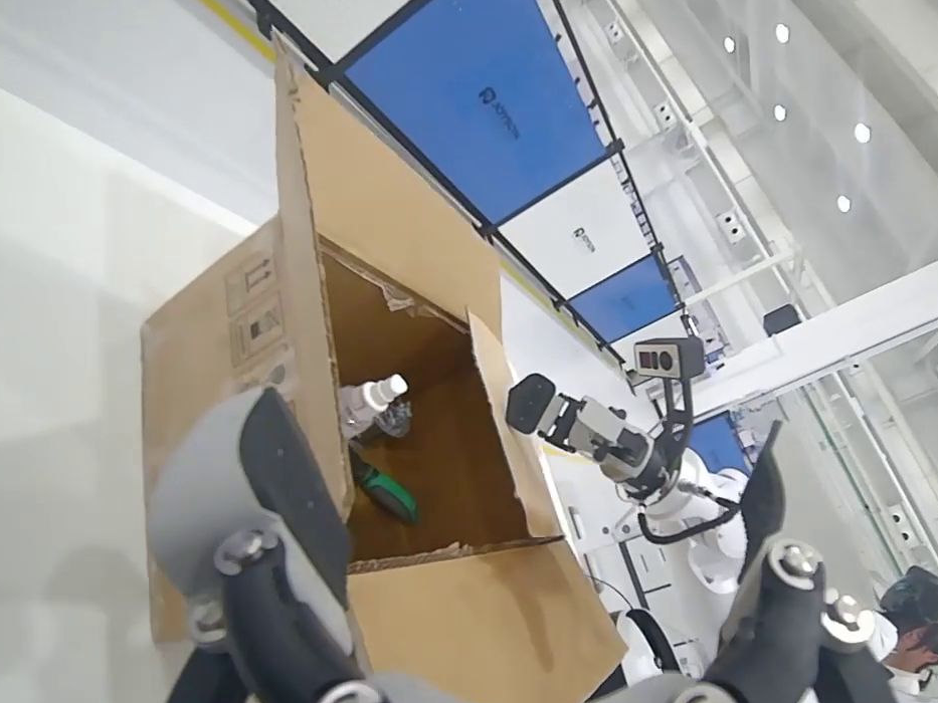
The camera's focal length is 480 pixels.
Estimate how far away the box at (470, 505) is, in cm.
40.4
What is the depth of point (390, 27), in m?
2.073
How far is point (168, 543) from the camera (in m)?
0.077
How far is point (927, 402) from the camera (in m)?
5.743
